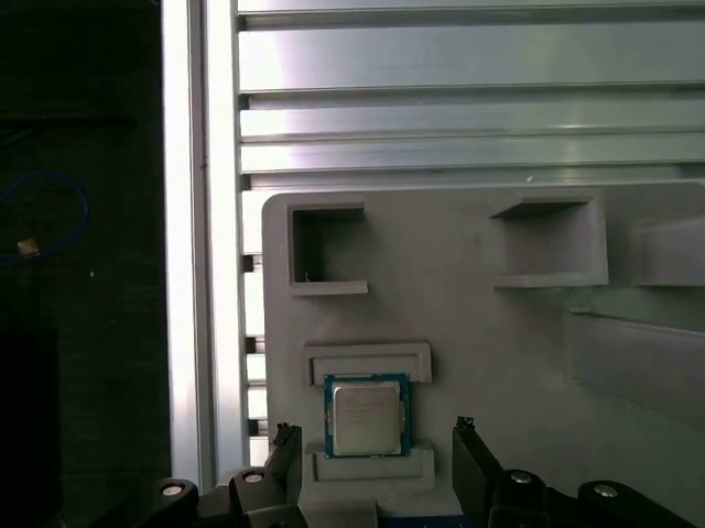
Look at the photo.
estimated depth of the surface at (464, 453)	130 millimeters
lens-to-surface at (660, 476) distance	206 millimeters
the surface at (538, 283) range from camera	170 millimeters
deeper of the surface at (506, 474) and the surface at (519, 242)	The surface at (519, 242)
the surface at (542, 202) camera range	173 millimeters
straight-line distance the surface at (538, 283) to the surface at (519, 242)	41 millimeters
the surface at (216, 187) camera range	214 millimeters
